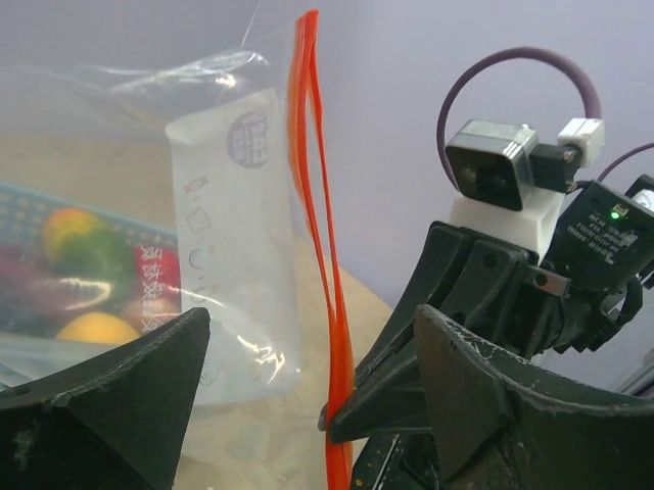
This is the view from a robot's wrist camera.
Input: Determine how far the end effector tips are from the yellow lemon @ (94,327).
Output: The fingertips are 9.9 inches from the yellow lemon @ (94,327).
